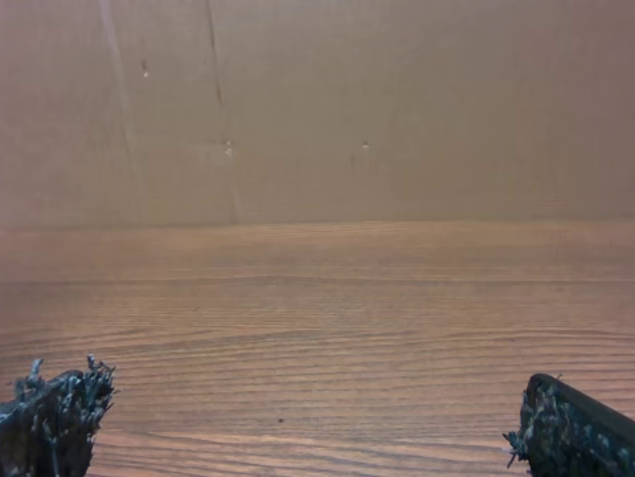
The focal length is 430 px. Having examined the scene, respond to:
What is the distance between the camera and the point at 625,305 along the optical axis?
1.362ft

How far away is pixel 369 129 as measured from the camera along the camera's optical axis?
22.89 inches

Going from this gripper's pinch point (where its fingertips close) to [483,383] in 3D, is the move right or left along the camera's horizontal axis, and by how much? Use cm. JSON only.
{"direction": "right", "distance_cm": 13.1}

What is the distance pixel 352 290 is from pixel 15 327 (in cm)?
35.4

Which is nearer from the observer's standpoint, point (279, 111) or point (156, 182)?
point (279, 111)

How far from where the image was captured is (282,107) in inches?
22.79

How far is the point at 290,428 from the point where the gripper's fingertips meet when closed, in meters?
0.238

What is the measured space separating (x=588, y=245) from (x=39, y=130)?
762 mm

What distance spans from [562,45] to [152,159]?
562 millimetres

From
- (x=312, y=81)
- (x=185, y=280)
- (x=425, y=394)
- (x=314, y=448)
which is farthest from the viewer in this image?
(x=312, y=81)

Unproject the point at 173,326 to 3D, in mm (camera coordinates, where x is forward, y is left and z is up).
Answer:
(428, 143, -88)

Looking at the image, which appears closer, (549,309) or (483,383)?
(483,383)

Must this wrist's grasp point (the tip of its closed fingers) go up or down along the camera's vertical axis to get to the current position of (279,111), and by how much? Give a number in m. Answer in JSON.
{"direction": "up", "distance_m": 0.206}

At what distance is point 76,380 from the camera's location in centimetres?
8.5

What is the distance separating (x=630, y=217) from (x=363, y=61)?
1.407ft

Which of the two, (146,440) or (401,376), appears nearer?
(146,440)

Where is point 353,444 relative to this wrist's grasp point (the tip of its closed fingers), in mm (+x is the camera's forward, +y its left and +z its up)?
(200, -26, -107)

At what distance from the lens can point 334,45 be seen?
542 millimetres

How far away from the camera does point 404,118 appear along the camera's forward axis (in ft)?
1.877

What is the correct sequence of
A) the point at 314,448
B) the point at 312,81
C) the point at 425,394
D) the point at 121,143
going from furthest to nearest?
the point at 121,143 → the point at 312,81 → the point at 425,394 → the point at 314,448

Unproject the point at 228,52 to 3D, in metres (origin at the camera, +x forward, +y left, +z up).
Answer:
(0.555, 0.116, 0.242)

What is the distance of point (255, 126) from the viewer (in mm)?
592

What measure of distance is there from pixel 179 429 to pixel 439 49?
50.4 centimetres

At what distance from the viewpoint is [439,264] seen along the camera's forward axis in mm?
506

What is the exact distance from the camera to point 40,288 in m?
0.512

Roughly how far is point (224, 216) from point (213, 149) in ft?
0.338

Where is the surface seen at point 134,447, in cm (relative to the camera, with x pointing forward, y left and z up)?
(30.2, 13.0, -14.8)
